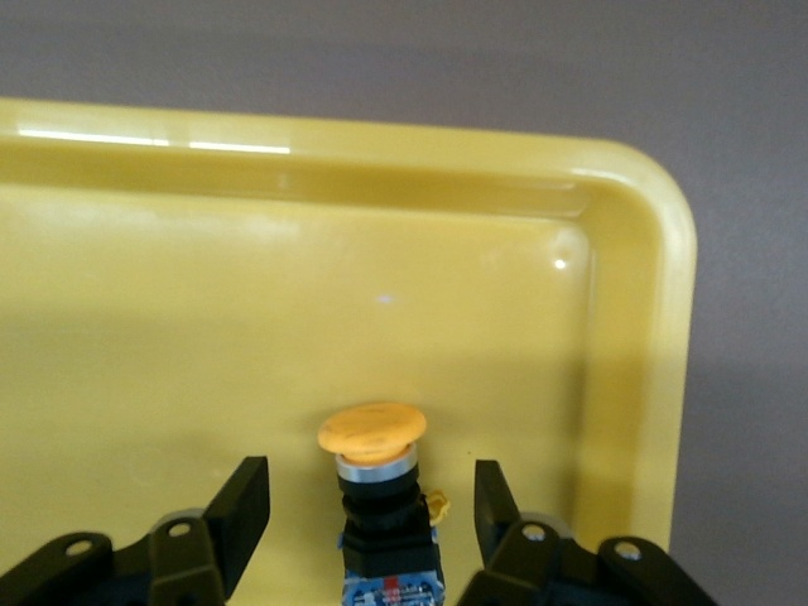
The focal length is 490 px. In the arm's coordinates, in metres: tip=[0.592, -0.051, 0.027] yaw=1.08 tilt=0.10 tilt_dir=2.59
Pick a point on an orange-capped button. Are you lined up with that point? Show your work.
Orange-capped button: pixel (376, 486)
Where the gripper would land: (375, 480)
Offset right in the picture: about 0.001 m
Offset up in the picture: about -0.003 m
Picture right, in the arm's axes = (cos(yaw), sin(yaw)) = (cos(1.08), sin(1.08)) = (0.471, 0.882)
Picture up, in the arm's axes = (-sin(yaw), cos(yaw)) = (-0.882, 0.471)
Move = offset right * picture right + offset up * picture up = 0.001 * (0.471, 0.882) + (-0.003) * (-0.882, 0.471) = (0.003, -0.001) m
Goal = tip + move = (0.592, -0.051) + (0.003, -0.001) = (0.595, -0.052) m
Distance to move = sqrt(0.003^2 + (-0.001)^2) = 0.003 m
Lined up (within 0.02 m)? 0.003 < 0.02, so yes
